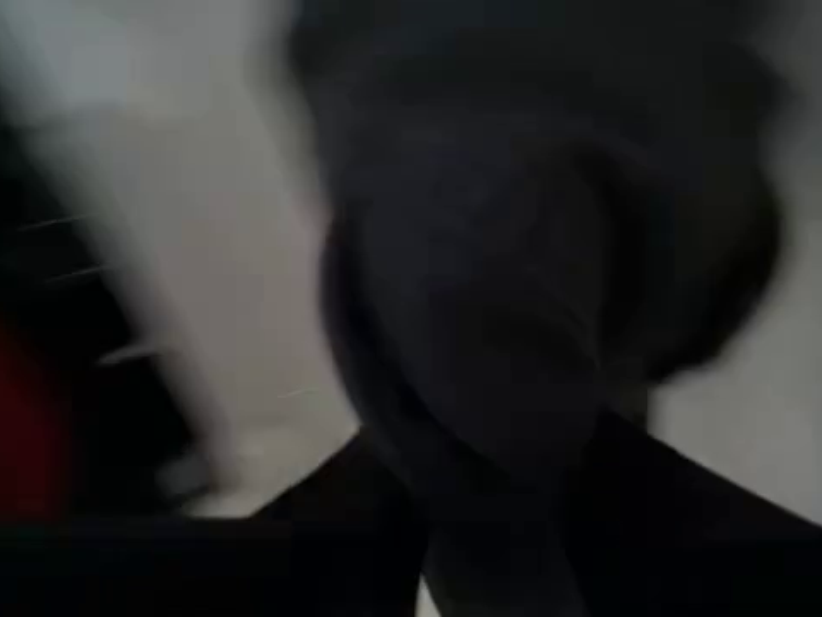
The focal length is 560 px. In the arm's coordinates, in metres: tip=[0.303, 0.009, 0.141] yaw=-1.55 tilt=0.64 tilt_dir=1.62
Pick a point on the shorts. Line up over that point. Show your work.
Shorts: at (521, 396)
Where the gripper would land: (677, 250)
Offset right in the picture: about 0.020 m (as if seen from straight overhead; perspective puts the point's pixel left of the landing spot)
Offset up in the picture: about 0.021 m (as if seen from straight overhead; perspective puts the point's pixel below the landing spot)
Picture right, in the arm's axes = (cos(yaw), sin(yaw)) = (cos(-1.55), sin(-1.55)) = (0.021, -1.000)
Picture up, in the arm's axes = (-sin(yaw), cos(yaw)) = (1.000, 0.021)
Move = offset right * picture right + offset up * picture up = 0.020 * (0.021, -1.000) + 0.021 * (1.000, 0.021) = (0.021, -0.020) m
Target = tip + move = (0.303, 0.009) + (0.021, -0.020) = (0.324, -0.011) m
Distance to move = sqrt(0.021^2 + (-0.020)^2) = 0.029 m
Lined up before the move (within 0.02 m)? 0.029 >= 0.02, so no
